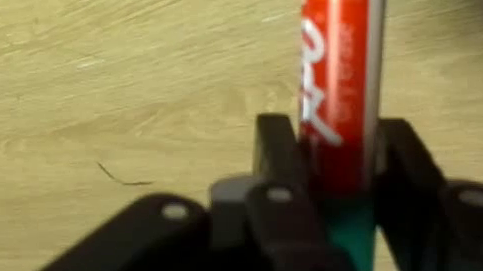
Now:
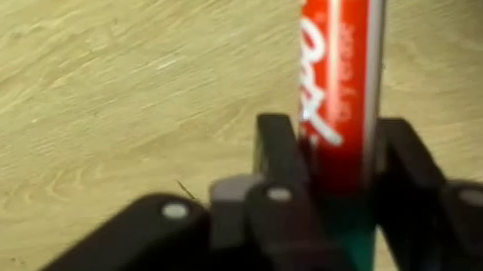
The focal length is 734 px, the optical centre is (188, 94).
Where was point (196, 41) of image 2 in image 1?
[115, 49]
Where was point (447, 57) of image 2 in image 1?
hidden
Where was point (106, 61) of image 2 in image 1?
[27, 54]
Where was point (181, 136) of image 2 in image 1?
[101, 125]
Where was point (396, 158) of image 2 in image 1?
on the gripper
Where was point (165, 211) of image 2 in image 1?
on the gripper
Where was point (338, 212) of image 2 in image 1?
on the gripper
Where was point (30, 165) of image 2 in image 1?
out of view
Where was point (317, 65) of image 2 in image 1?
moved
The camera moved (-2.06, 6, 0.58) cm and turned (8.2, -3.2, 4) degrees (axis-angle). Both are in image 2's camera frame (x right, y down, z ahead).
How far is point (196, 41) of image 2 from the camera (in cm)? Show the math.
Same point in image 1: (115, 49)
Lens distortion: small
Without the rotation = (115, 49) rotated by (-8.2, 3.2, -4) degrees = (157, 158)
Shift in y = 158 − 41 = 117 px
Pixels from centre = 158 − 94 = 64 px
Depth = (focal length × move down − pixels from centre × move ahead) / shift = (734 × 6 − 64 × 0.58) / 117 = (4404 − 37.12) / 117 = 4366.88 / 117 = 37.3 cm
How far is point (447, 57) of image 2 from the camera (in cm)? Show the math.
Same point in image 1: hidden, so can't triangulate
Estimated depth ≈ 33.8 cm
